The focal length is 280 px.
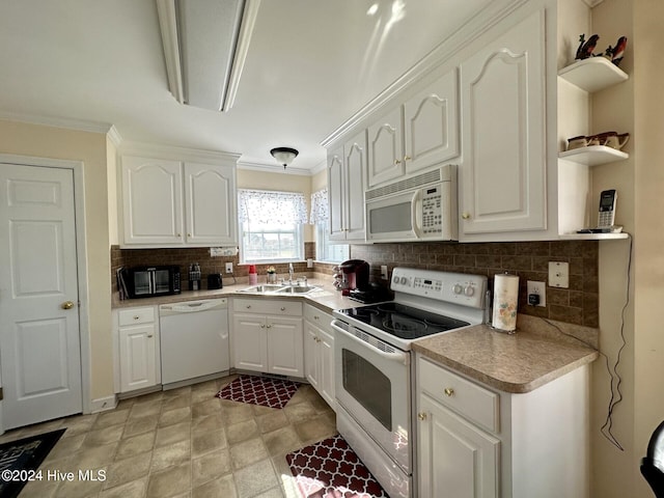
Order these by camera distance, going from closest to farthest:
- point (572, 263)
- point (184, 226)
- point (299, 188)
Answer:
1. point (572, 263)
2. point (184, 226)
3. point (299, 188)

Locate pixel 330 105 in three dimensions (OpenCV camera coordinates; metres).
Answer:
(-0.01, -1.05, 2.03)

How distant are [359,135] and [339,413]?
6.72 ft

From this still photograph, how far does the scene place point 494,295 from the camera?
4.72ft

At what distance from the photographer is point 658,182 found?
1.04 meters

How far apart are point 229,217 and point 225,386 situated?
1.74 metres

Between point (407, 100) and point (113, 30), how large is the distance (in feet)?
5.00

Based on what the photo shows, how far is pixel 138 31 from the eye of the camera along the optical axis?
1.28m

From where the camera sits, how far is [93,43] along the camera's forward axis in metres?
1.36

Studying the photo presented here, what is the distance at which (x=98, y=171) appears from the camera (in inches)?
90.2

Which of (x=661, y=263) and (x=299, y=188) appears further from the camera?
(x=299, y=188)

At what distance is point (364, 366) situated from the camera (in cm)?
164

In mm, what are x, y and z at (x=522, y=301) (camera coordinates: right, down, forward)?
(985, 271, 1436)

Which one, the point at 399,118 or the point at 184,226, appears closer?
the point at 399,118

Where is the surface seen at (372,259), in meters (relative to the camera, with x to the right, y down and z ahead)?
(0.38, 0.10, 2.61)

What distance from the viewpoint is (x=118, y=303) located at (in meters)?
2.46

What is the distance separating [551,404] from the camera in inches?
40.0

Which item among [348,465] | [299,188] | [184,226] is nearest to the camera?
[348,465]

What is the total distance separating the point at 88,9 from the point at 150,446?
248 centimetres

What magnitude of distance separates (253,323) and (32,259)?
5.81 ft

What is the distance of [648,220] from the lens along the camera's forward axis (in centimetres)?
106

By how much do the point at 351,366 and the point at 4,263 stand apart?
264 centimetres

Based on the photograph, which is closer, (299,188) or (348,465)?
(348,465)
